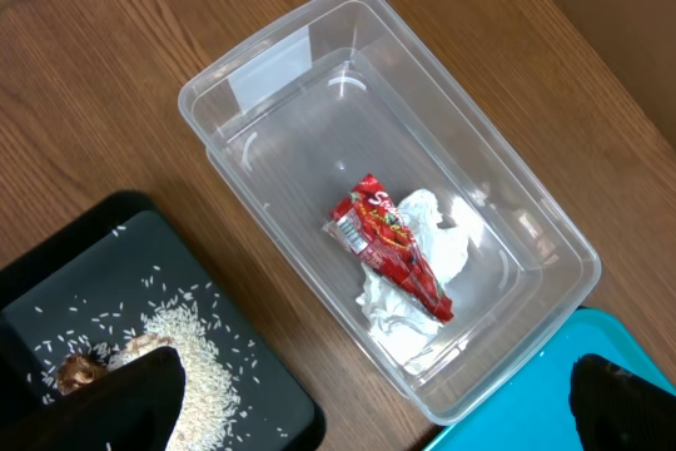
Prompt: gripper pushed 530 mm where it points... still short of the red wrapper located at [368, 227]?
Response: no

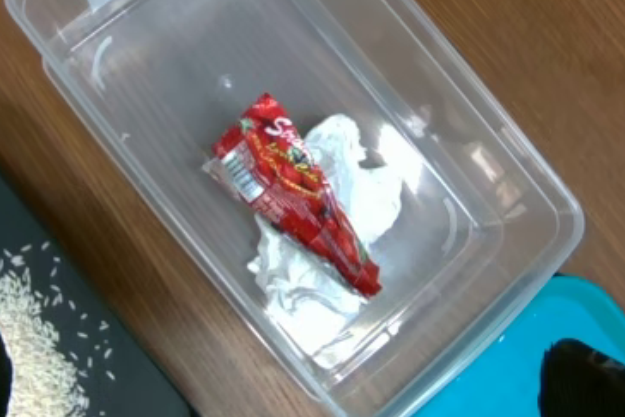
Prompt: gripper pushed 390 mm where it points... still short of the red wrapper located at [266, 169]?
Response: no

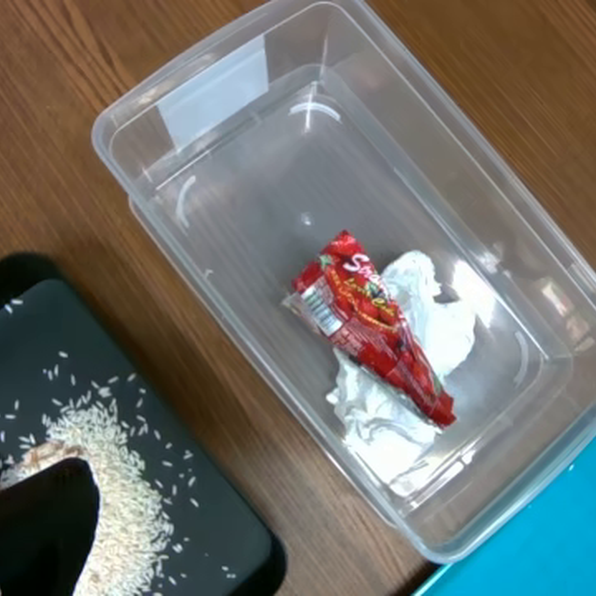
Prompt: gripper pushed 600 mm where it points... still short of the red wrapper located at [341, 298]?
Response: no

